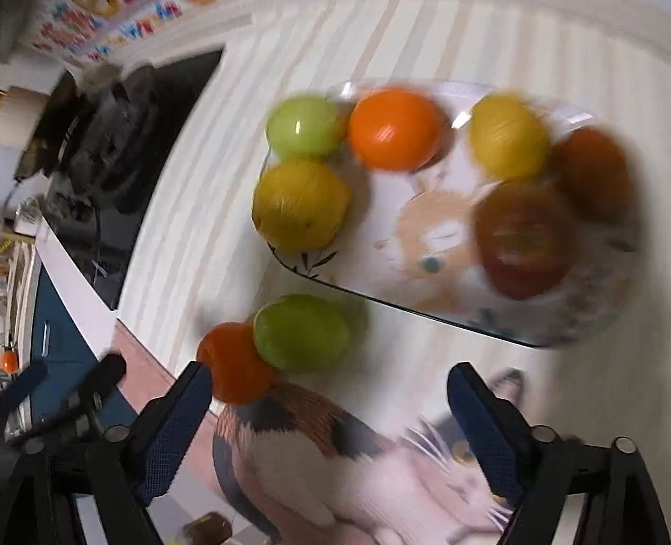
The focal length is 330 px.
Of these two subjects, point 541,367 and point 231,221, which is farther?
point 231,221

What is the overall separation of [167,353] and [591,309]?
0.371 metres

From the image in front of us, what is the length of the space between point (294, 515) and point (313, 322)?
0.587ft

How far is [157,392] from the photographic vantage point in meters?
0.311

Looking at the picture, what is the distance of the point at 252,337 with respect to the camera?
0.739ft

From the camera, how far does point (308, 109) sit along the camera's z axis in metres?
0.203

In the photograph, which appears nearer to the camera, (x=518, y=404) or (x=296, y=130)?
(x=518, y=404)

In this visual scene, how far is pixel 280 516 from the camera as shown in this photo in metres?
0.226

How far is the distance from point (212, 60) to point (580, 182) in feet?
1.522

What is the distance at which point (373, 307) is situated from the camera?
0.742ft

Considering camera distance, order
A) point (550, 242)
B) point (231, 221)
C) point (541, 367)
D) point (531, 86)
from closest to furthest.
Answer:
1. point (550, 242)
2. point (541, 367)
3. point (531, 86)
4. point (231, 221)

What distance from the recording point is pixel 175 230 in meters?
0.333

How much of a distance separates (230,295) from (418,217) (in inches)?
6.84

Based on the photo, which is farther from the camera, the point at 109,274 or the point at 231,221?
the point at 109,274

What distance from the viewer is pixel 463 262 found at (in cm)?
19.8

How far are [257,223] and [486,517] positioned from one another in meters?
0.257

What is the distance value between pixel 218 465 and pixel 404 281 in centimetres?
24.3

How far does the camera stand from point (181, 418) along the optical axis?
3.30 inches

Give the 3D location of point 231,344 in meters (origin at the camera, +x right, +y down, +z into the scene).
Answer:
(-0.072, 0.050, 0.217)

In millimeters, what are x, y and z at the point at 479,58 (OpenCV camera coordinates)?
(125, -184, 218)

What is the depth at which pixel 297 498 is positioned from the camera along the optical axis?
0.732 ft

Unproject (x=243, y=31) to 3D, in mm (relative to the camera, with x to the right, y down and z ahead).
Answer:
(-129, -346, 362)

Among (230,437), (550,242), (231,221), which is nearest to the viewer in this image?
(550,242)
